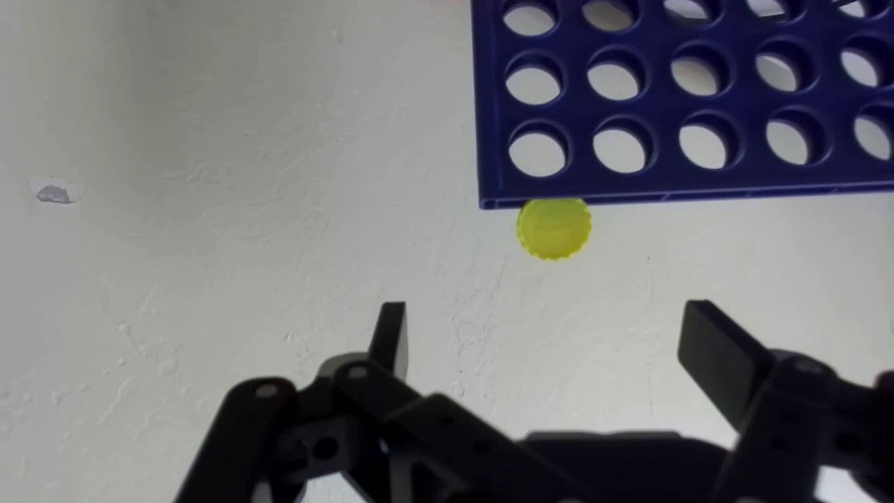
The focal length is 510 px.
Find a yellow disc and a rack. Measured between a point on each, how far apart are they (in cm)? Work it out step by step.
Yellow disc: at (554, 229), depth ≈ 21.6 cm
Rack: at (656, 186), depth ≈ 20.4 cm
Gap across the image ≈ 4.2 cm
Depth gap = 21.6 − 20.4 = 1.2 cm
Straight-line distance = √(gap across the image² + depth gap²) = √(4.2² + 1.2²) = 4.4 cm
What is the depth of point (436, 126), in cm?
38.6
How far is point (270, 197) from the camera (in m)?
0.308
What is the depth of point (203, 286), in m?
0.279
